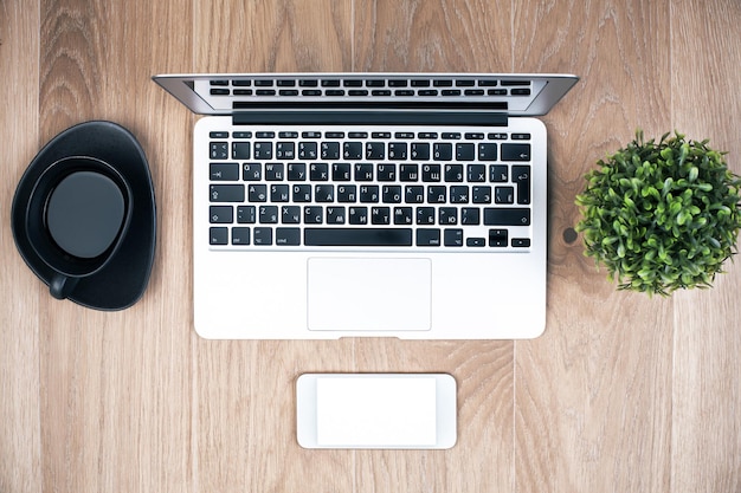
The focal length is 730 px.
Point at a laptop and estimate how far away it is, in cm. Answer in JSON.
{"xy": [369, 205], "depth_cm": 61.4}
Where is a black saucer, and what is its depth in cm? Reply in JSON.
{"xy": [139, 232], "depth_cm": 62.7}
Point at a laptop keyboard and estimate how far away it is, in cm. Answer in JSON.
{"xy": [369, 188], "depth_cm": 61.4}
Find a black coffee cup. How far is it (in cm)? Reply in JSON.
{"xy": [77, 219], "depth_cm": 61.6}
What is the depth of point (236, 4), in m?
0.64
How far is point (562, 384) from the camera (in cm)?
63.3
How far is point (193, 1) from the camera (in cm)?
63.6
